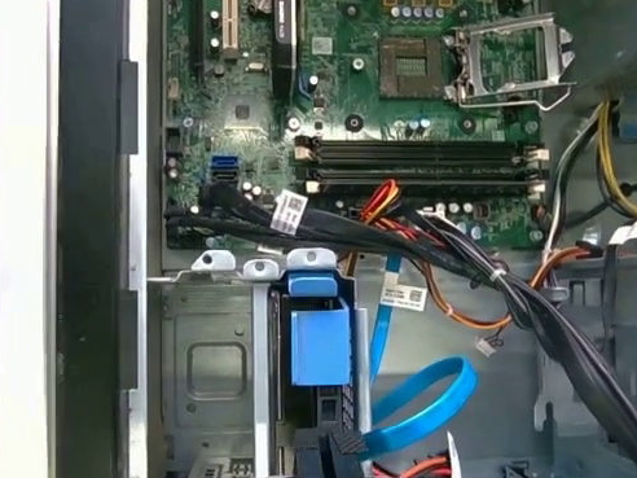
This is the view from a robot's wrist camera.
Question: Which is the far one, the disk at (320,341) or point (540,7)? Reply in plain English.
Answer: In terms of distance to the camera, between the disk at (320,341) and point (540,7) the larger belongs to point (540,7).

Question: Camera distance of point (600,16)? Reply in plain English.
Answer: The distance between the camera and point (600,16) comes out to 11.8 inches.

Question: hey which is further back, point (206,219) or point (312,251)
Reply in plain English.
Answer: When point (206,219) and point (312,251) are compared by camera distance, the farther is point (206,219).

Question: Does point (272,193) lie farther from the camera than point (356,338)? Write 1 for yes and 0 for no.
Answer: 1

